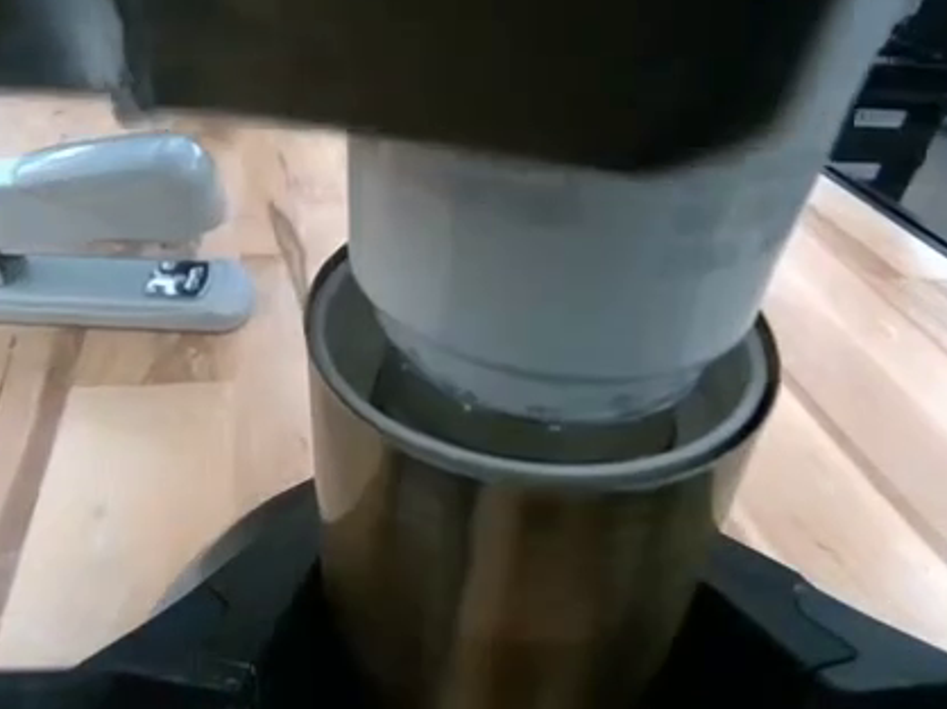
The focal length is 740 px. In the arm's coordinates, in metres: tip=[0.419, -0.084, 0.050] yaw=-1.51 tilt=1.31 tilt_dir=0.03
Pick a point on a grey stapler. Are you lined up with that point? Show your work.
Grey stapler: pixel (35, 223)
Where the gripper would land if it went straight down: (459, 703)
Offset right in the picture ≈ -0.117 m
Offset up in the picture ≈ 0.114 m
Picture right, in the arm's axes = (cos(yaw), sin(yaw)) = (cos(-1.51), sin(-1.51)) = (0.061, -0.998)
Picture up, in the arm's axes = (-sin(yaw), cos(yaw)) = (0.998, 0.061)
Move = offset right × picture right + offset up × picture up = -0.117 × (0.061, -0.998) + 0.114 × (0.998, 0.061) = (0.107, 0.124) m
Target = tip + move = (0.419, -0.084) + (0.107, 0.124) = (0.526, 0.040) m
Length of the move = √(0.107² + 0.124²) = 0.164 m
Lined up (within 0.02 m)? 0.164 ≥ 0.02, so no
